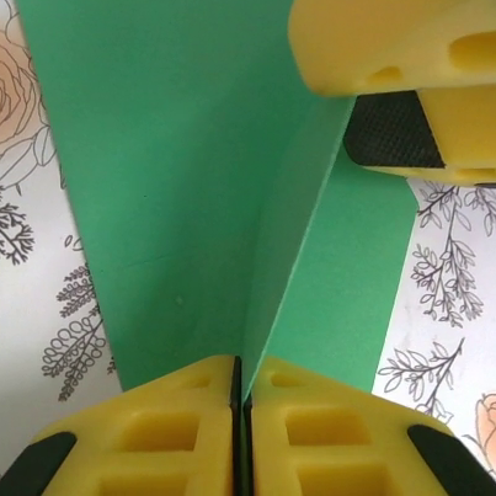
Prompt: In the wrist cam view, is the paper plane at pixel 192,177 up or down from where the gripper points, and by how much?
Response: Jog 0.9 inches up.

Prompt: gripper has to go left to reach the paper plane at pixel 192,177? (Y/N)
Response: Y.

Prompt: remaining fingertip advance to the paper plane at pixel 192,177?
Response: About 1.8 inches.

